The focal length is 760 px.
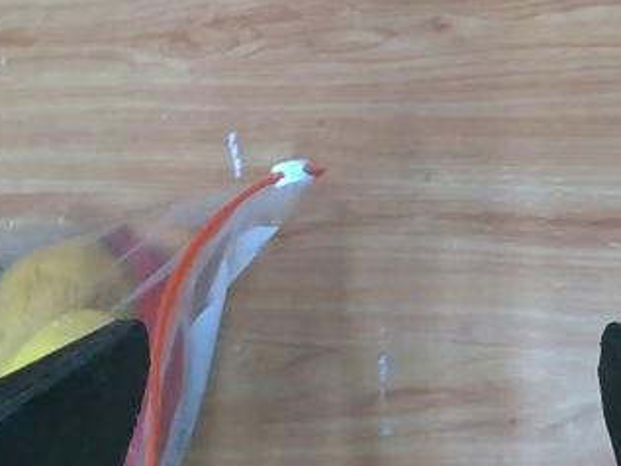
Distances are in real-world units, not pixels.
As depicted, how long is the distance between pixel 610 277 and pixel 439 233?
92mm

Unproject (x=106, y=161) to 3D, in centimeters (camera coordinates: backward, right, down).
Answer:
(-44.7, -11.3, -4.0)

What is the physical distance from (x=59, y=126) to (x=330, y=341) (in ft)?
0.66

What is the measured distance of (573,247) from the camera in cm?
38.8

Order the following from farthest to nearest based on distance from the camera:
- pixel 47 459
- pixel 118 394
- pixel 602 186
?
pixel 602 186 > pixel 118 394 > pixel 47 459

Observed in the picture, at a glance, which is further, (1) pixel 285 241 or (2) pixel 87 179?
(2) pixel 87 179

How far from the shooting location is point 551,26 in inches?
16.24

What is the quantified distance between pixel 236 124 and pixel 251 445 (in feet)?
0.57

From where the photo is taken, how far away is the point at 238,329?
0.41 metres

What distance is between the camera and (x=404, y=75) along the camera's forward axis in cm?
42.3

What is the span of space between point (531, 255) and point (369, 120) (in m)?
0.12

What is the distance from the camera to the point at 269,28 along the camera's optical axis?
44.4cm

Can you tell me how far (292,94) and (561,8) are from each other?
0.16 m

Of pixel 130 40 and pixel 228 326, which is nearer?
pixel 228 326

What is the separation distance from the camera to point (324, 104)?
42.9cm

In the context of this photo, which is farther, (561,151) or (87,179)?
(87,179)

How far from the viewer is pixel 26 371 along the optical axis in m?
0.12

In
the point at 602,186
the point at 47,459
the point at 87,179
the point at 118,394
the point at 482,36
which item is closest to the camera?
the point at 47,459

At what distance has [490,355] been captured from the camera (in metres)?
0.39

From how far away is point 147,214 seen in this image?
0.44 m

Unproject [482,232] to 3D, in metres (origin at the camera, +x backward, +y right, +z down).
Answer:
(-0.399, 0.092, -0.001)

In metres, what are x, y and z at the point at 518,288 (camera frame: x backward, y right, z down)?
(-0.390, 0.109, 0.029)

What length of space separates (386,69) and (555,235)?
13.1 cm
